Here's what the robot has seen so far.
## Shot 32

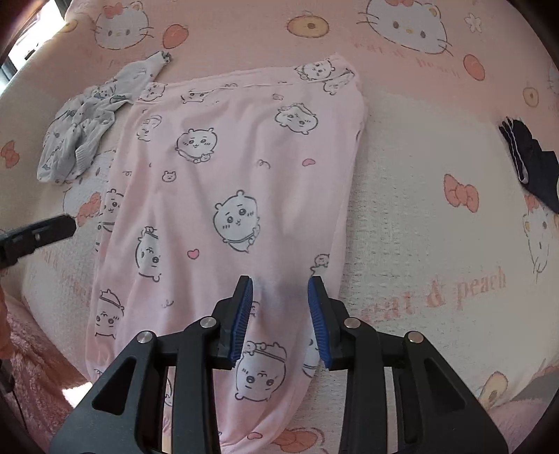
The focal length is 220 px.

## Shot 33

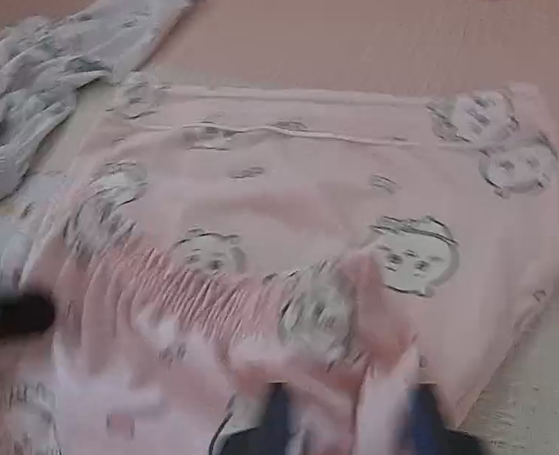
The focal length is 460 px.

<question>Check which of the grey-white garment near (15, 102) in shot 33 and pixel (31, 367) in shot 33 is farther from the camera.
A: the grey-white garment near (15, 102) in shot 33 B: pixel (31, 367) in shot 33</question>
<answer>A</answer>
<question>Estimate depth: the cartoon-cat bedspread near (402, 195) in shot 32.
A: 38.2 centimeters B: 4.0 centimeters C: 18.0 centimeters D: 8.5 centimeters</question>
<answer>C</answer>
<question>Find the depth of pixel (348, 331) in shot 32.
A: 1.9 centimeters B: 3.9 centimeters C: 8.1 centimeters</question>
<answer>C</answer>
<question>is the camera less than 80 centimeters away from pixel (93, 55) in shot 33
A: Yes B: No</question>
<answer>A</answer>
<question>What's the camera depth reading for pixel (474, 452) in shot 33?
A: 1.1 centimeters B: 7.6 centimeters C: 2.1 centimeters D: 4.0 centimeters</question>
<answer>B</answer>
